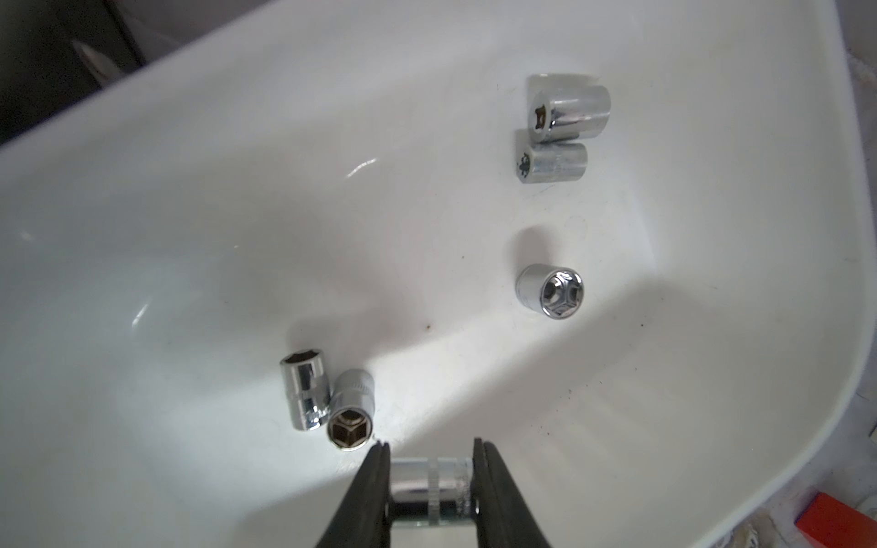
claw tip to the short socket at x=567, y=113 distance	12.2 centimetres
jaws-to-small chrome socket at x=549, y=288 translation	right 4.4 centimetres, up 3.4 centimetres, forward 4.3 centimetres
